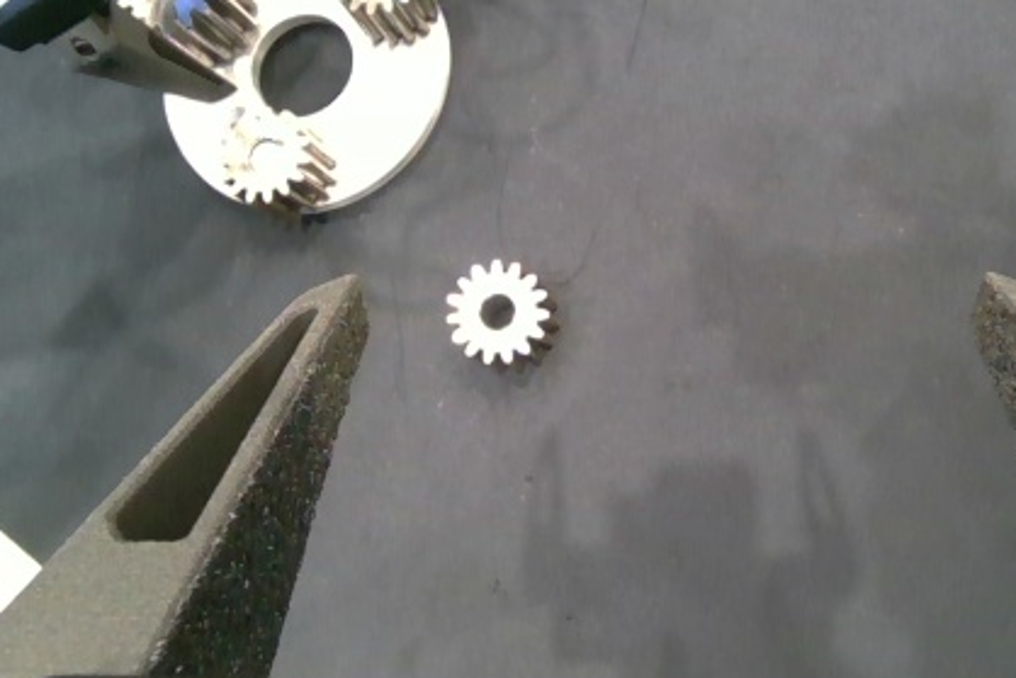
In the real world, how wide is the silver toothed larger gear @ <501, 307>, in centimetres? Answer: 4.2
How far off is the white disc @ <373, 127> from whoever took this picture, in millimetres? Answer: 354
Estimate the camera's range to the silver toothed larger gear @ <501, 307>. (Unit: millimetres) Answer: 322
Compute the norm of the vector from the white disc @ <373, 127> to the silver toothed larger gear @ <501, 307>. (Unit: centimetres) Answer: 10.8
